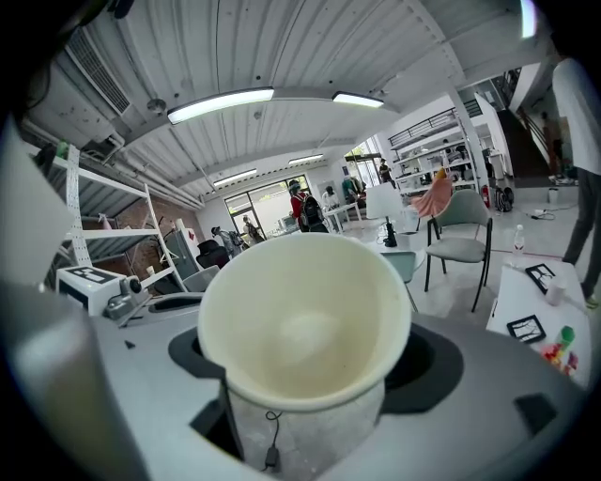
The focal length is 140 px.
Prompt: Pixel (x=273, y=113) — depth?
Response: 1.96 m

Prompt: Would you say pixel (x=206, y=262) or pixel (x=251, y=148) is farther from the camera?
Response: Pixel (x=251, y=148)

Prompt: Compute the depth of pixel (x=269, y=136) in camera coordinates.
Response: 2.67 m

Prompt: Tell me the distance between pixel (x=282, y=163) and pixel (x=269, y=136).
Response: 1.71 m

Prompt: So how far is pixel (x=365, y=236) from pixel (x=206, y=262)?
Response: 3.16 m

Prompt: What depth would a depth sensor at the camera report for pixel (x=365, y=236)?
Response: 3.13 m

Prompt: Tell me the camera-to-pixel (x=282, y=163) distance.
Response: 4.36 m

